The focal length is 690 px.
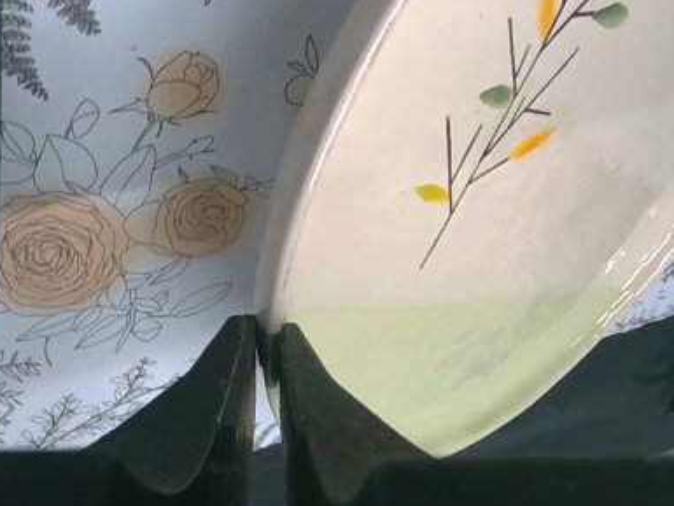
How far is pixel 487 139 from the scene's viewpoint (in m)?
0.16

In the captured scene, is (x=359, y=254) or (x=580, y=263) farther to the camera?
(x=580, y=263)

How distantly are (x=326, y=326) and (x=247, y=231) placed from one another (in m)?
0.05

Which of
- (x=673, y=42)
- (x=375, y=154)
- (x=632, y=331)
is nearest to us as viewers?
(x=375, y=154)

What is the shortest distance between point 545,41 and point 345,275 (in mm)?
66

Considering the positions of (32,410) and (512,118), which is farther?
(32,410)

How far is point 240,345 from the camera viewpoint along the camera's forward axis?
0.12 m

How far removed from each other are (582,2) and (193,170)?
0.10 meters

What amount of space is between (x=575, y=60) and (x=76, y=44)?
114 mm

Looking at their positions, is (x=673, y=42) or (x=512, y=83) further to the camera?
(x=673, y=42)

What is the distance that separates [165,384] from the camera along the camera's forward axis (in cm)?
22.4

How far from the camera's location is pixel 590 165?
193 mm

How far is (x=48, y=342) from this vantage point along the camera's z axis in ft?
0.63

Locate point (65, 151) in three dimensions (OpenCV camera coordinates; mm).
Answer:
(-66, -25, 161)

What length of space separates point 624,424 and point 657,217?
0.20m

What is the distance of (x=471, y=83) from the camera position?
0.474 ft

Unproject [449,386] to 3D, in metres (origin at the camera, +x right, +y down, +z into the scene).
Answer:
(0.035, 0.042, 0.220)

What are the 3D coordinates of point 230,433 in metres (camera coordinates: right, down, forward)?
(-0.015, 0.026, 0.098)

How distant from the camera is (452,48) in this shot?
13.5 cm

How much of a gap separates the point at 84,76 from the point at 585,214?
5.68 inches

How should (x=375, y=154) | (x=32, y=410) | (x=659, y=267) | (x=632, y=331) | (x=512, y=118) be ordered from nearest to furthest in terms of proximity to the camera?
(x=375, y=154), (x=512, y=118), (x=32, y=410), (x=659, y=267), (x=632, y=331)

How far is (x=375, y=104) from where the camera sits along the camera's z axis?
13.0 cm

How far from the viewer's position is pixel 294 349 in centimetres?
12.3
